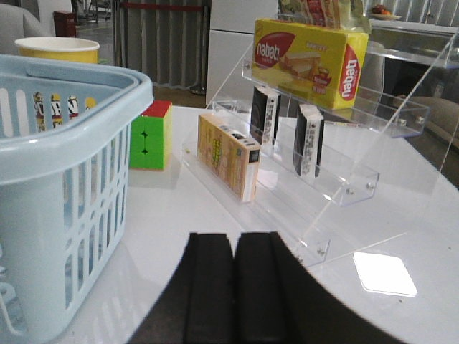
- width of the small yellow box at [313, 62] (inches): 3.6
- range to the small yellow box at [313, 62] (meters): 0.462
